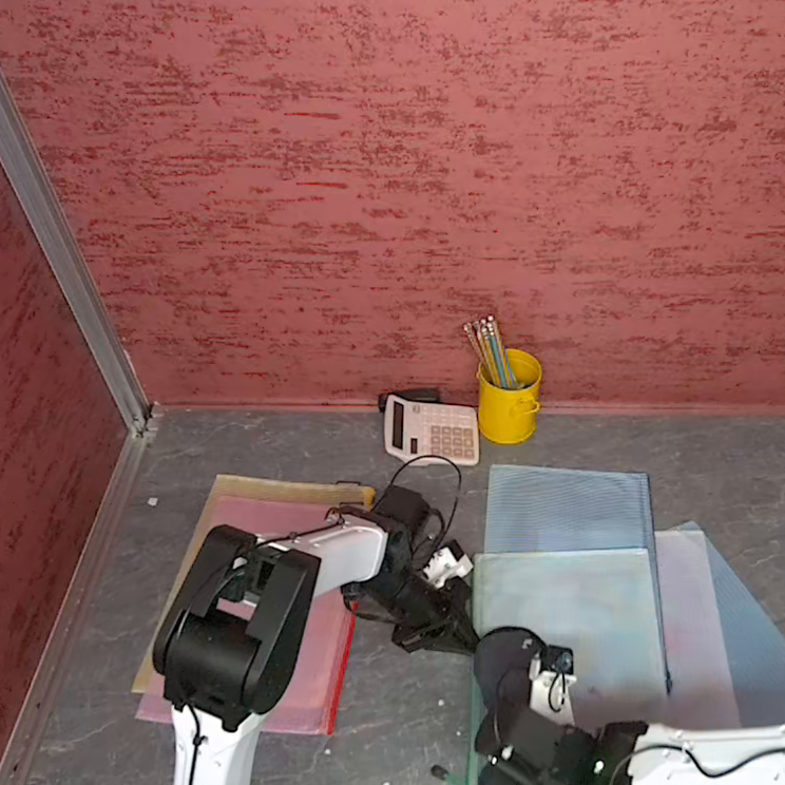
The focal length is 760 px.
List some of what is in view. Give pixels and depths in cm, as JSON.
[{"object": "coloured pencils bundle", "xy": [482, 336], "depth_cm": 109.8}, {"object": "yellow pen cup", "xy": [509, 402], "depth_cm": 113.6}]
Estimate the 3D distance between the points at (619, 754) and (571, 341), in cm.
68.0
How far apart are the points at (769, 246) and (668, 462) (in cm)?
33.7
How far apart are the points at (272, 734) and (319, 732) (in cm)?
5.6
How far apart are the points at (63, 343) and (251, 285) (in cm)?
27.3
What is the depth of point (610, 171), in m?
0.945
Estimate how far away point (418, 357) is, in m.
1.177
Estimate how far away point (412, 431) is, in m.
1.172
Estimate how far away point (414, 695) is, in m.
0.932
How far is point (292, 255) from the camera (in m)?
1.038
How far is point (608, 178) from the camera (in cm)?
94.8
